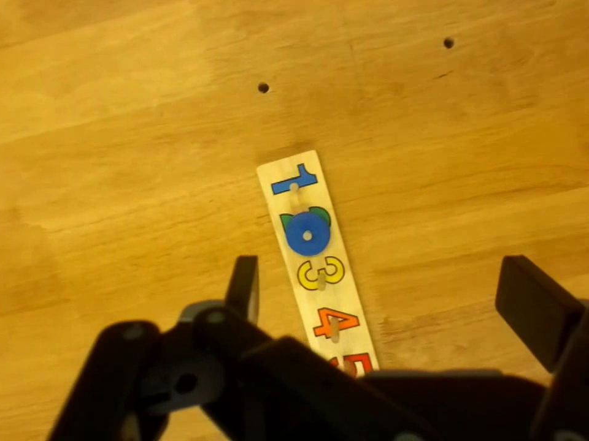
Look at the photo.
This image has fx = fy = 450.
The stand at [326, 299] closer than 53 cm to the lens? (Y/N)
Y
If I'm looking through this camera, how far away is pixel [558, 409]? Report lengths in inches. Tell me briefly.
The z-distance from the camera to pixel [558, 409] is 2.9 in.
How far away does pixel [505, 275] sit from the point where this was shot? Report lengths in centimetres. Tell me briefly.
The distance from the camera to pixel [505, 275] is 15.6 cm.
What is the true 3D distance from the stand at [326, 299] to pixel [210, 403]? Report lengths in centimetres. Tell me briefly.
As the crow flies, the stand at [326, 299] to pixel [210, 403] is 28.8 cm.
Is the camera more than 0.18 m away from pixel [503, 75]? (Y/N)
Y
